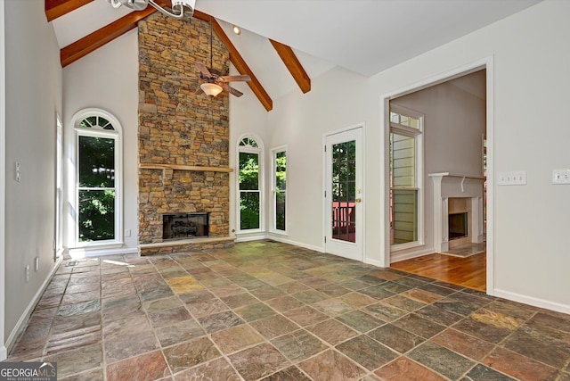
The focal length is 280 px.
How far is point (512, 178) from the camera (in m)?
2.73
